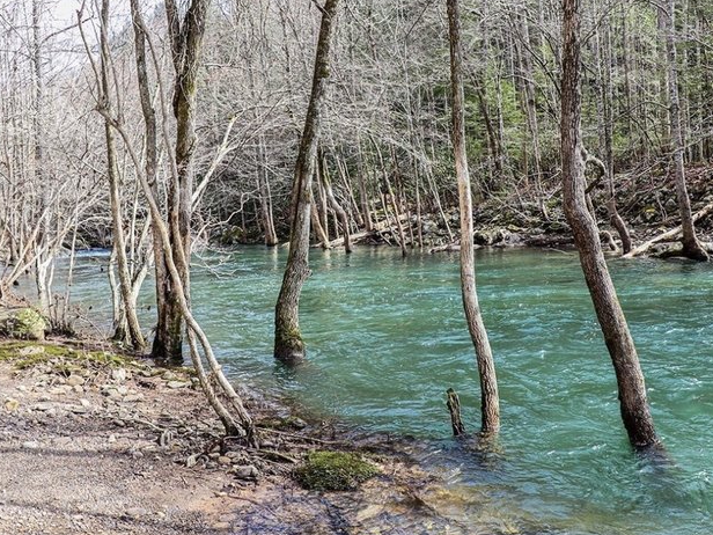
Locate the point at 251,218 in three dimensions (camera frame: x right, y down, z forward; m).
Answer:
(-6.59, -3.11, 41.58)

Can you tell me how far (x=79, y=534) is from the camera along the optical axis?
12.5 ft

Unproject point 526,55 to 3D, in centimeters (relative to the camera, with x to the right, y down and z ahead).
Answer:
(685, -857, 2588)

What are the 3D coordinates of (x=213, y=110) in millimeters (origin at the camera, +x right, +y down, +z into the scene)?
(-2757, -3039, 12792)

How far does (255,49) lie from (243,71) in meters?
0.84

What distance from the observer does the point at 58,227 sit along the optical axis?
1349 cm

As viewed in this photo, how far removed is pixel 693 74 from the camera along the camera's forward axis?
25687mm

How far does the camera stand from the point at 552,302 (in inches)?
520

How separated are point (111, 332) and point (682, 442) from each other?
9767mm

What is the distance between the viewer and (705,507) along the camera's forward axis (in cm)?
456

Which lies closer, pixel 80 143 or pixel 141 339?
pixel 141 339

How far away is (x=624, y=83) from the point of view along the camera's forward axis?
23.1m

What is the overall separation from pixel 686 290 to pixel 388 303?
6440mm

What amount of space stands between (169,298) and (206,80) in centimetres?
483

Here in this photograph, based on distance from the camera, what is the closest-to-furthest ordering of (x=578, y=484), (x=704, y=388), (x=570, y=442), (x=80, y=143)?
(x=578, y=484) → (x=570, y=442) → (x=704, y=388) → (x=80, y=143)

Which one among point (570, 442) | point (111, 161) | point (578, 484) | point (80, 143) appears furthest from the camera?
point (80, 143)

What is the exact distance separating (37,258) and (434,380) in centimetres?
857

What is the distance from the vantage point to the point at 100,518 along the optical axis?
403cm

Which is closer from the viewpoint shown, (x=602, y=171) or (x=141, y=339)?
(x=602, y=171)

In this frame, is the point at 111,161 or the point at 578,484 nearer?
the point at 578,484

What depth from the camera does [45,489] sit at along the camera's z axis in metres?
4.34

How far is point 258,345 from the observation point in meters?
11.1

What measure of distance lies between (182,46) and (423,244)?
20.0 metres
